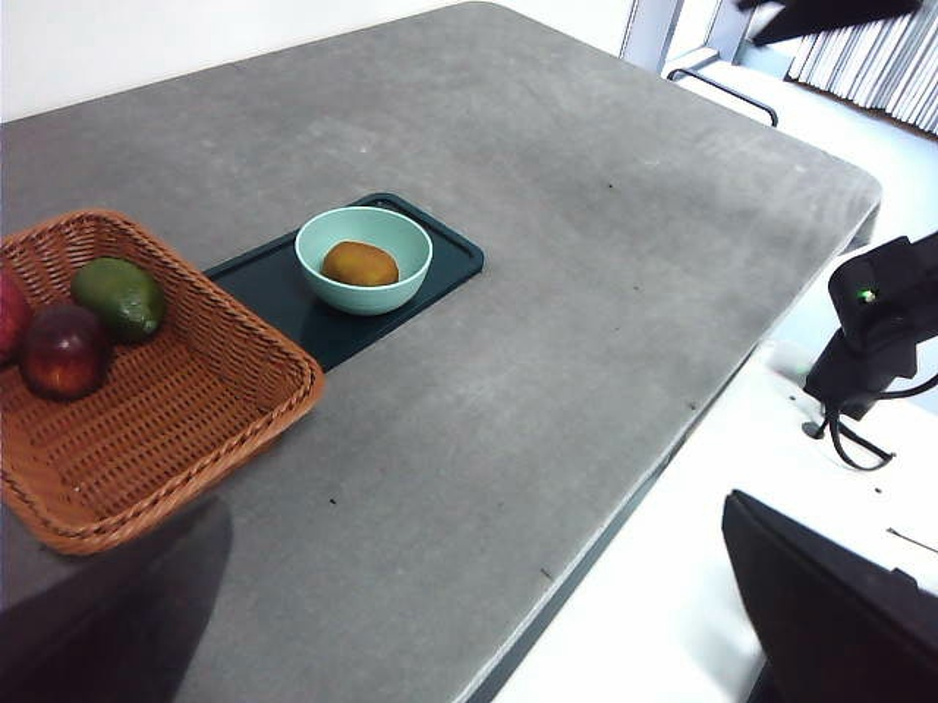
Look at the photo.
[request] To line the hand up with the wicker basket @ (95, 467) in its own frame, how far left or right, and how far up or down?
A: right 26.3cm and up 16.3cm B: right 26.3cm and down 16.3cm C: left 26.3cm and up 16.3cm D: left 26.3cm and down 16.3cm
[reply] D
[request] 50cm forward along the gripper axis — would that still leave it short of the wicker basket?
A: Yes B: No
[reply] B
